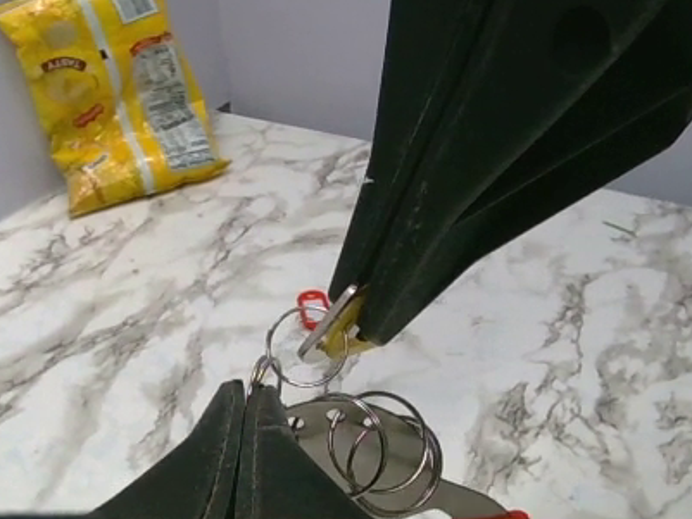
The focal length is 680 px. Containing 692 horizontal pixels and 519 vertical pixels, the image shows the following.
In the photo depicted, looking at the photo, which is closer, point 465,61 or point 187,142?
point 465,61

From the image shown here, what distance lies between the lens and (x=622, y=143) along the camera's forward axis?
14.7cm

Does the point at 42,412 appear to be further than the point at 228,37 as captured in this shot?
No

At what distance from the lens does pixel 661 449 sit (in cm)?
39.4

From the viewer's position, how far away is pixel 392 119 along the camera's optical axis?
12.2 cm

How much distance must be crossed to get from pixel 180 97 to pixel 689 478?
22.26 inches

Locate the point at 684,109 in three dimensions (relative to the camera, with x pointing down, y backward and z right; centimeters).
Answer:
(-2.9, -13.9, 6.5)

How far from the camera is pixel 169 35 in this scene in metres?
0.681

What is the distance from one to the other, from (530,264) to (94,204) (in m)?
0.401

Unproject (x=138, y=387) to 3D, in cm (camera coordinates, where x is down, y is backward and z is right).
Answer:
(8.5, -43.4, -13.8)

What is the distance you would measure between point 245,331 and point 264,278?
0.070 m

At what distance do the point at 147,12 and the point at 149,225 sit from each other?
0.698 feet

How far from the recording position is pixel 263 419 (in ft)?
0.381

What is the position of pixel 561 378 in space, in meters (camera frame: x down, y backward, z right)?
(0.077, -0.444, 0.138)

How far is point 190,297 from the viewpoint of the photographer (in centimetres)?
51.9

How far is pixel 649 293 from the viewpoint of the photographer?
522 mm

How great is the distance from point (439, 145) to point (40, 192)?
0.641m

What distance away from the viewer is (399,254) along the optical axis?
0.133m

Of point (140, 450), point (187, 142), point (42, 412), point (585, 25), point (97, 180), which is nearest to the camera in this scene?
point (585, 25)

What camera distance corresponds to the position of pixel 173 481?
3.38 inches

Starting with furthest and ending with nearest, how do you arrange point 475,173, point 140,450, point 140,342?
point 140,342, point 140,450, point 475,173

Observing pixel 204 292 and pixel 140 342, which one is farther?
pixel 204 292

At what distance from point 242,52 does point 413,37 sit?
0.790m
